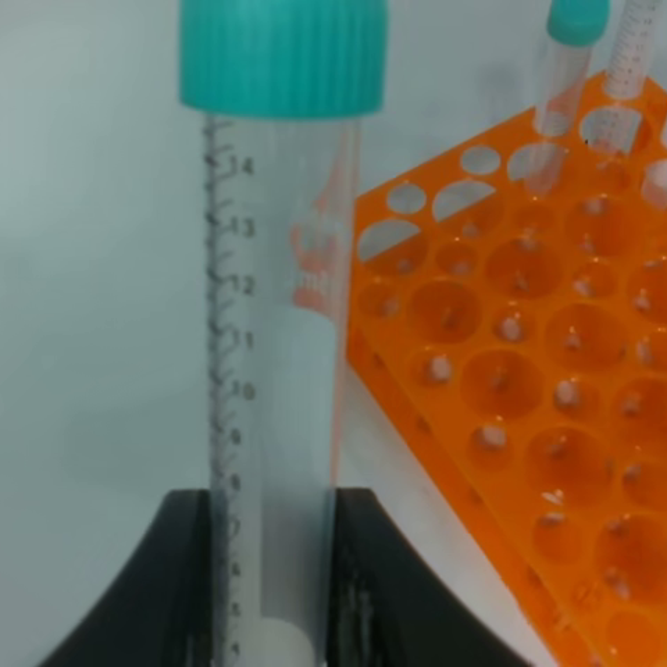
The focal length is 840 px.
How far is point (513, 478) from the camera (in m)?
0.294
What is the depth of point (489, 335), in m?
0.330
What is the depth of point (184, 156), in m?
0.450
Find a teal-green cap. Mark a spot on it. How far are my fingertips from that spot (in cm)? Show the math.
Where the fingertips would meet: at (260, 545), depth ≈ 12.0 cm
Teal-green cap: at (578, 21), depth ≈ 31.5 cm
Ahead = object depth − fingertip depth = 31.5 − 12.0 = 19.5 cm
Right of the fingertips ≈ 12.1 cm
Down from the fingertips ≈ -14.5 cm
Total distance = √(ahead² + right² + down²) = √(19.5² + 12.1² + (-14.5)²) = 27.1 cm
